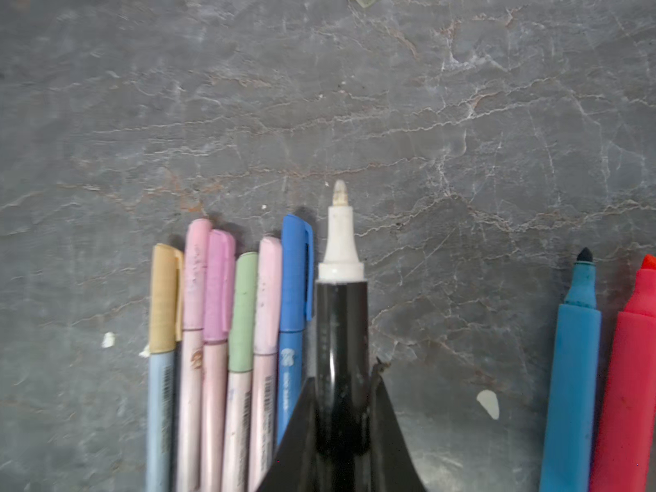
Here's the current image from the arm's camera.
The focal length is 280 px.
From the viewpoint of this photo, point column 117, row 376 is 179 mm away.
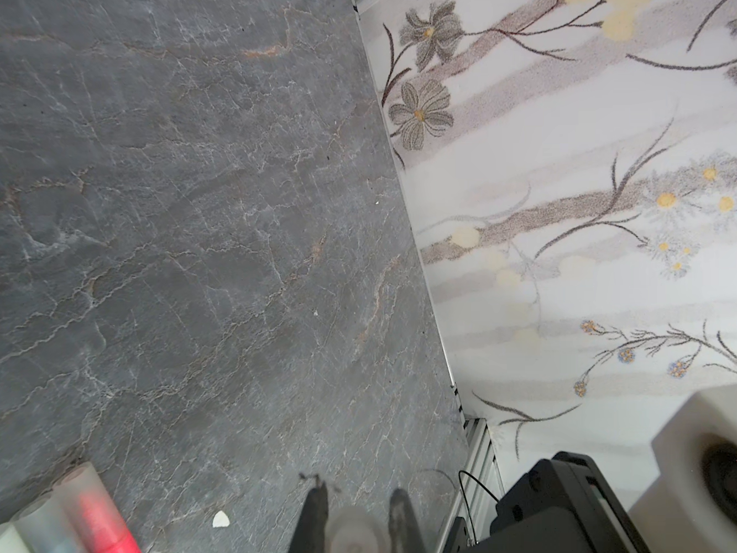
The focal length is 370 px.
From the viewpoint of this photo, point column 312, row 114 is 392 mm away.
